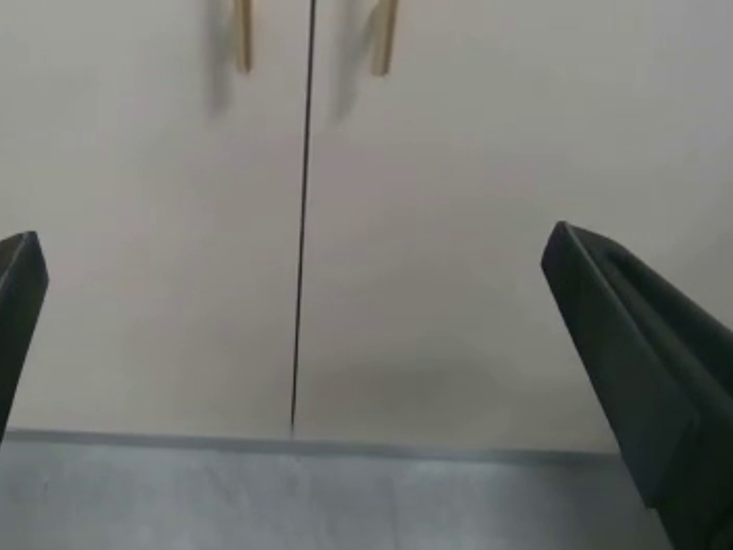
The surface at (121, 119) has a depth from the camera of 44 cm.
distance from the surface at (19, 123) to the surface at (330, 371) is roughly 36 cm
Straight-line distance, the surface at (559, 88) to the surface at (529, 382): 32 cm.
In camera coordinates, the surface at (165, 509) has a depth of 75 cm.
